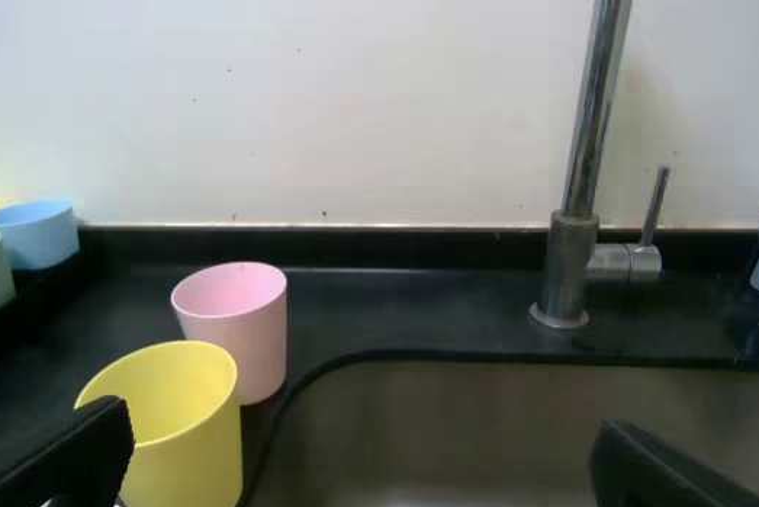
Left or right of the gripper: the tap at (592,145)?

right

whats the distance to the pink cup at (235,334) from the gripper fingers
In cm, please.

20.5 cm

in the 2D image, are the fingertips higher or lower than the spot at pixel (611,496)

higher

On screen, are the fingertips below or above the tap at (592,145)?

below

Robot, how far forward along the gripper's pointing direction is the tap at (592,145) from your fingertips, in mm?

254 mm

